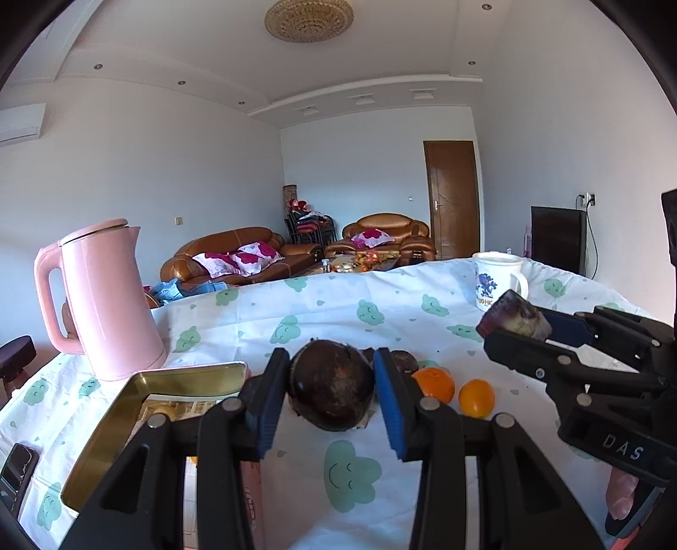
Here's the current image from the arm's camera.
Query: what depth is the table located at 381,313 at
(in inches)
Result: 17.6
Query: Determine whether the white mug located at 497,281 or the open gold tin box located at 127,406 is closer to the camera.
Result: open gold tin box
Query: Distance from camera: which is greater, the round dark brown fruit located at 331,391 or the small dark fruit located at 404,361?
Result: small dark fruit
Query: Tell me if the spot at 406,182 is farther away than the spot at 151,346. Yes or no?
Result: yes
